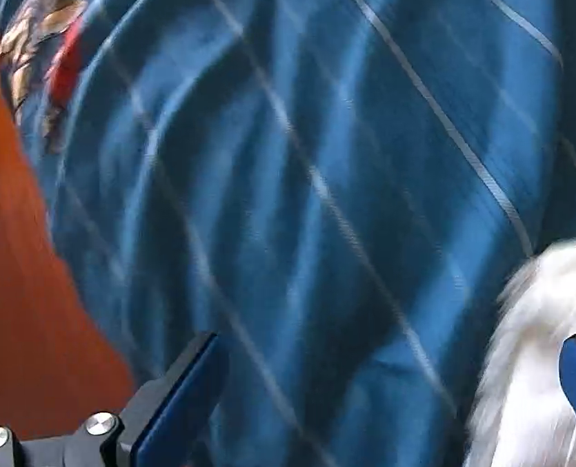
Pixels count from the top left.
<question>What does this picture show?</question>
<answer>A rumpled blue fabric with thin pale stripes fills most of the view, with a fluffy white item at the right, a reddish-brown surface at the left and part of a dark gripper at the bottom left.</answer>
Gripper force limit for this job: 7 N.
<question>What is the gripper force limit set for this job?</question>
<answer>The gripper force limit is 7 N.</answer>
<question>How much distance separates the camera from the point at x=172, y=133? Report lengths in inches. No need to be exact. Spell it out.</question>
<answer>eight inches</answer>
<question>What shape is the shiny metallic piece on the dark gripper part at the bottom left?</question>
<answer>It is round.</answer>
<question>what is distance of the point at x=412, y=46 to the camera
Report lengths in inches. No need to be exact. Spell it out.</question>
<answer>eight inches</answer>
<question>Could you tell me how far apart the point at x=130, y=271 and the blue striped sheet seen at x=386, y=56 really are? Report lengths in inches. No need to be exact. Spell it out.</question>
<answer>seven inches</answer>
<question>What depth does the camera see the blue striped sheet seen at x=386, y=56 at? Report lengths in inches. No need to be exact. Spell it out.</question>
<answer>eight inches</answer>
